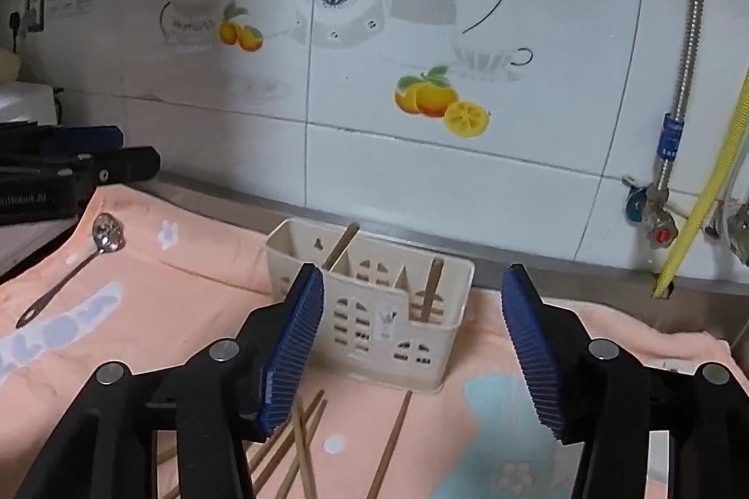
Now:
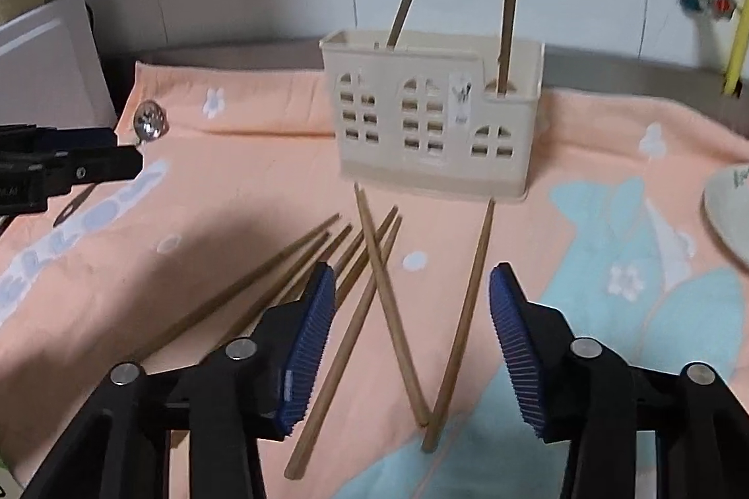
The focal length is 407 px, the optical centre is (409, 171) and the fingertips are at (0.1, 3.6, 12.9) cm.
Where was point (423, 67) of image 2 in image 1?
[354, 292]
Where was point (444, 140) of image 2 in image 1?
[370, 345]
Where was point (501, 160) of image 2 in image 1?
[420, 365]
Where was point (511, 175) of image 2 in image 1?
[429, 375]
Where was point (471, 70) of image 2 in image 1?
[397, 302]
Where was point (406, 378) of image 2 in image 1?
out of view
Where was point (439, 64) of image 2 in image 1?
[369, 293]
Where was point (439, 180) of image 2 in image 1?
[364, 371]
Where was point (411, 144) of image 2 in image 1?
[340, 342]
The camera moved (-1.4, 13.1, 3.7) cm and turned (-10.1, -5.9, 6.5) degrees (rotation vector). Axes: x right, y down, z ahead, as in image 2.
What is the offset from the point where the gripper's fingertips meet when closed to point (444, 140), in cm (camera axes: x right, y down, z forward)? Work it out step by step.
Match in image 1: (370, 345)
Lens distortion: too large to triangulate
Depth ≈ 35.7 cm
Right of the camera = (x - centre x) * depth / focal length = (444 - 409) * 35.7 / 407 = 3.1 cm
Down from the camera = (y - centre y) * depth / focal length = (140 - 171) * 35.7 / 407 = -2.7 cm
From the fingertips = (right, down, depth) - fingertips = (3.1, -2.7, 35.7) - (0.1, 3.6, 12.9) = (3.0, -6.3, 22.8) cm
Between the fingers? no
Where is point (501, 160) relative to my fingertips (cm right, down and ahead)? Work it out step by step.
Match in image 1: (420, 365)
Lens distortion: too large to triangulate
Depth ≈ 35.7 cm
Right of the camera ≈ 8.3 cm
Down from the camera ≈ -1.0 cm
From the fingertips = (right, down, depth) - fingertips = (8.3, -1.0, 35.7) - (0.1, 3.6, 12.9) = (8.2, -4.6, 22.8) cm
Between the fingers? no
